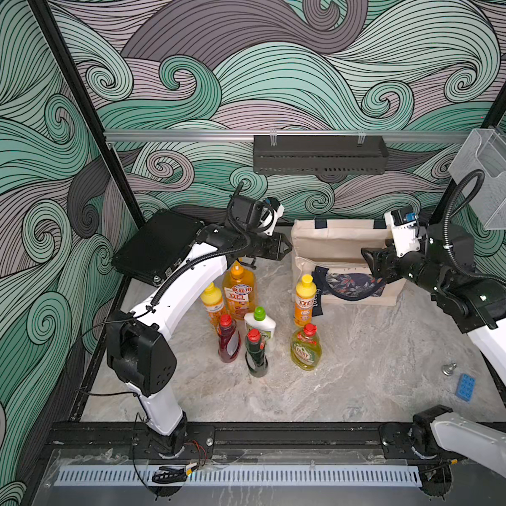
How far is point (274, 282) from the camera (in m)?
1.06
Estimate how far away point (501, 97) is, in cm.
87.0
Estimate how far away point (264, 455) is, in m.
0.73
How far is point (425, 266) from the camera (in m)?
0.55
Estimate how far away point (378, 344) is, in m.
0.92
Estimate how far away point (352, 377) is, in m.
0.86
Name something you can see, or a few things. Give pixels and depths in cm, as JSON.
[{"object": "yellow-green bottle red cap", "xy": [307, 350], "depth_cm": 79.1}, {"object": "small metal bolt", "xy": [448, 370], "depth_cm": 84.8}, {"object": "white bottle green cap", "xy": [258, 319], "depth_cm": 78.3}, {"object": "dark green bottle red cap", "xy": [257, 363], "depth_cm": 77.3}, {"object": "black base rail", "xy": [205, 442], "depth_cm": 74.4}, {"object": "red liquid bottle red cap", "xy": [229, 347], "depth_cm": 80.3}]
